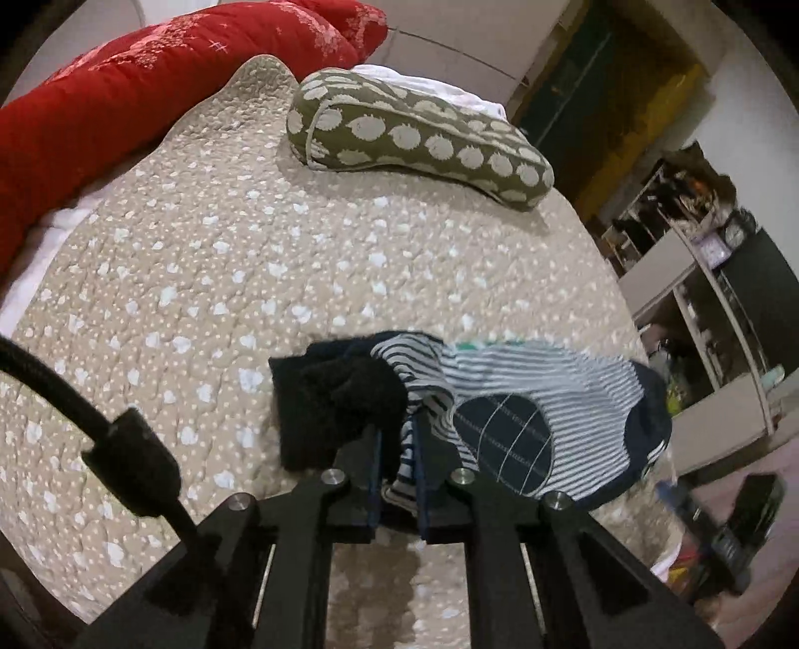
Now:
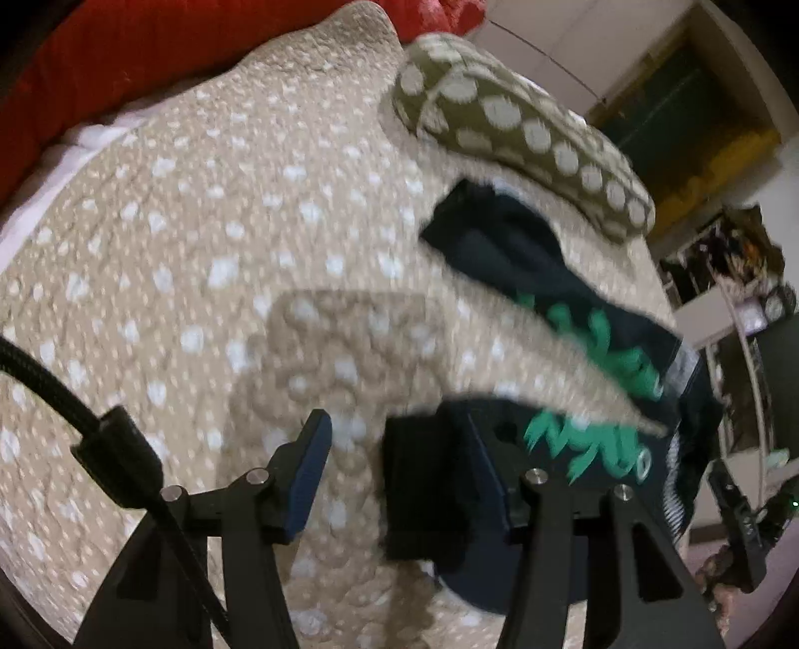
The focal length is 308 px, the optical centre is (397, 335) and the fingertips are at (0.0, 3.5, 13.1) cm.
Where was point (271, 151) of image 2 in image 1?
[193, 207]
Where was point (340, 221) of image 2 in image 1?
[242, 247]
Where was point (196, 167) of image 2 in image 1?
[142, 231]
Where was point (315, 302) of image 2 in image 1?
[226, 303]
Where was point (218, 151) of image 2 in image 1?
[156, 215]
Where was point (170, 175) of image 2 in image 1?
[126, 239]
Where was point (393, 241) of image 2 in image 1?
[281, 253]
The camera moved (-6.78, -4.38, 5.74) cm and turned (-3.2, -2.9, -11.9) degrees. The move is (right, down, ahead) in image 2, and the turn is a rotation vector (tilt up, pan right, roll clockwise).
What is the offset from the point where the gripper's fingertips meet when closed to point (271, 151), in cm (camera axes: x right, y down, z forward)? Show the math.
Same point in image 1: (193, 207)
Lens distortion: too large to triangulate
Estimated depth ≈ 18.4 cm
Right of the camera ≈ -9.3 cm
Down from the camera ≈ -13.7 cm
From the fingertips = (right, down, depth) − fingertips = (-9.3, -13.7, 18.4) − (0.0, 3.5, 13.1) = (-9.3, -17.2, 5.3) cm
Would closing now pinch that exact spot? no
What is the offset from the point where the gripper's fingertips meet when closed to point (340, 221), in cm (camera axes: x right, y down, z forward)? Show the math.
Same point in image 1: (242, 247)
Lens distortion: too large to triangulate
Estimated depth ≈ 18.0 cm
Right of the camera ≈ -3.5 cm
Down from the camera ≈ -7.1 cm
From the fingertips = (right, down, depth) − fingertips = (-3.5, -7.1, 18.0) − (0.0, 3.5, 13.1) = (-3.5, -10.6, 4.9) cm
Would closing now pinch that exact spot? no
